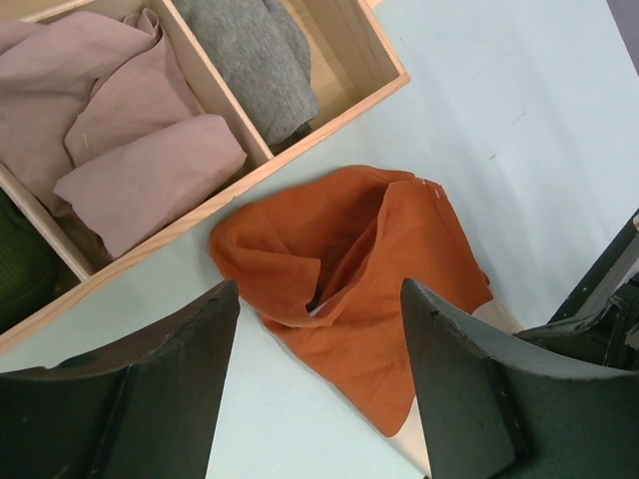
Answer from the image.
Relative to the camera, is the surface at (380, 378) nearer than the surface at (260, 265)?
No
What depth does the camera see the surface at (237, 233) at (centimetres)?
Roughly 23.4 centimetres
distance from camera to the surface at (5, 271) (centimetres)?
Roughly 16.9 centimetres
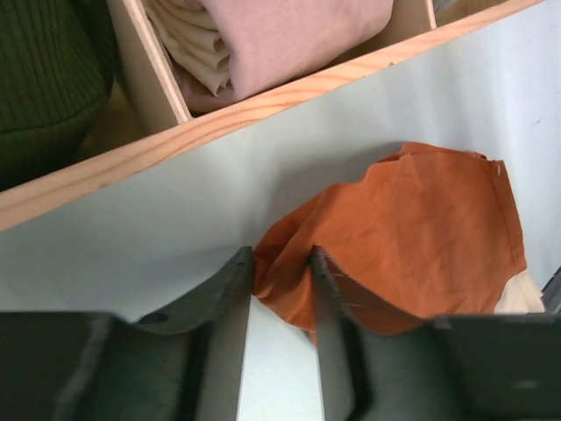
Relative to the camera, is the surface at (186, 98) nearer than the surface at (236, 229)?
Yes
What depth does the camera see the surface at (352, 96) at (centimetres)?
Roughly 18.1 centimetres
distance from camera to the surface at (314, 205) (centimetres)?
Roughly 16.6 centimetres
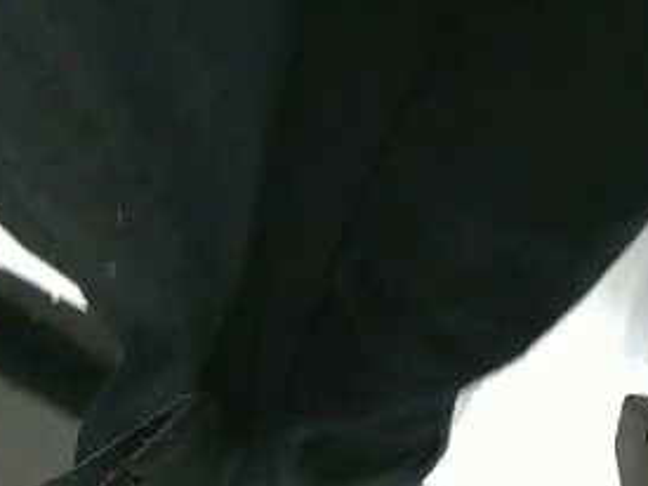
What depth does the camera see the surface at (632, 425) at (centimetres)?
Roughly 13.5 centimetres
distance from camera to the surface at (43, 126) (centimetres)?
Roughly 16.9 centimetres
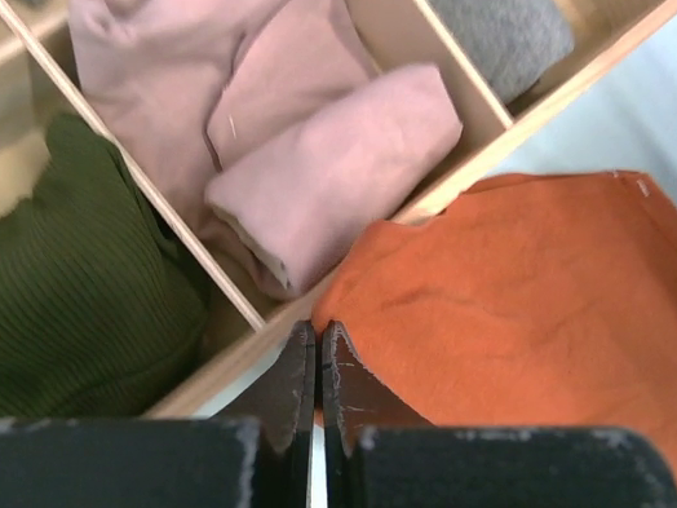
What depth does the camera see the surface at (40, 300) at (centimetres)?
Roughly 13.3 centimetres
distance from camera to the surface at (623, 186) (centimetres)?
Roughly 23.7 centimetres
